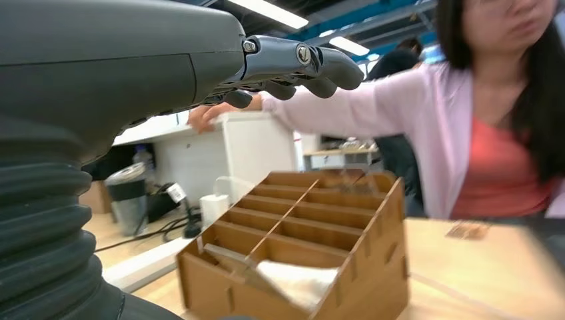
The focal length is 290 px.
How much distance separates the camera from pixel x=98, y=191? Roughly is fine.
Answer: 1031 mm
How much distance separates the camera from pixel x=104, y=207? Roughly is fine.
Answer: 1014 mm
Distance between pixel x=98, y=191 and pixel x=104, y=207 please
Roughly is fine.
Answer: 65 mm
